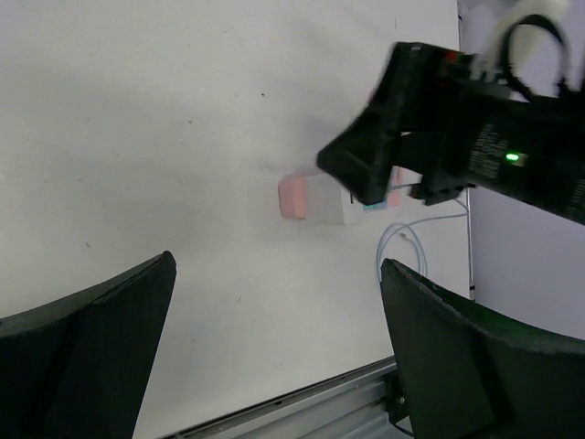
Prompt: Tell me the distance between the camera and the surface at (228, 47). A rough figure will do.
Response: Approximately 37 centimetres.

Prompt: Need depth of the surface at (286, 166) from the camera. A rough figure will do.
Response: Approximately 41 centimetres.

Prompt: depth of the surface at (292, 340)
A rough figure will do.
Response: Approximately 40 centimetres.

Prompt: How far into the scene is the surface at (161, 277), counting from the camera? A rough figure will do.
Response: Approximately 13 centimetres.

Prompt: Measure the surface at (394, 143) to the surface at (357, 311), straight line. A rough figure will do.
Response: Approximately 31 centimetres.

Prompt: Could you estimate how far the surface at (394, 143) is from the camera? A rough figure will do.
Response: Approximately 22 centimetres.

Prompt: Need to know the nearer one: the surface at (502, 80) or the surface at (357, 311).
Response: The surface at (502, 80).

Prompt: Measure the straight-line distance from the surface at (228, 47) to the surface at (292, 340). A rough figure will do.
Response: Approximately 32 centimetres.

